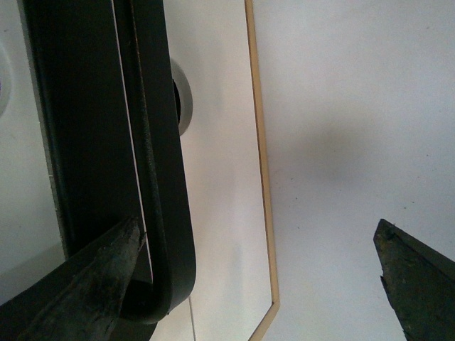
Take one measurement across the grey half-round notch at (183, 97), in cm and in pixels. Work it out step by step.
Physical size ≈ 3.0 cm
Edge pixels: (179, 65), (187, 128)
Size in pixels = sqrt((187 - 179)^2 + (128 - 65)^2) = 64 px
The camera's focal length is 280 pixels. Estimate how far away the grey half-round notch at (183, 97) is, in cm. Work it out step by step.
Distance = focal length * physical size / size in pixels = 280 * 3.0 / 64 = 13.1 cm
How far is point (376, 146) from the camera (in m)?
0.193
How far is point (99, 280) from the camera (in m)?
0.075
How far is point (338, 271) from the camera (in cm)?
21.7
